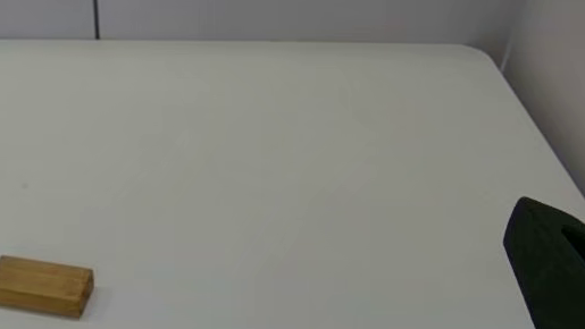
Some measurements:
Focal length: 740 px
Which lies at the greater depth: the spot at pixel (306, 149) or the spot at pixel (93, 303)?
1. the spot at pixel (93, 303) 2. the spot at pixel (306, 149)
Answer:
2.
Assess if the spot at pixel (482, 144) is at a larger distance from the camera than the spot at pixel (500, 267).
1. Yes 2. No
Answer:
1.
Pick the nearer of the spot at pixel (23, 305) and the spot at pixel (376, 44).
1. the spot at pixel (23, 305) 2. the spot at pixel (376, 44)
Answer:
1.
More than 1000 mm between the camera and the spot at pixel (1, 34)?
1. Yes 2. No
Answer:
2.
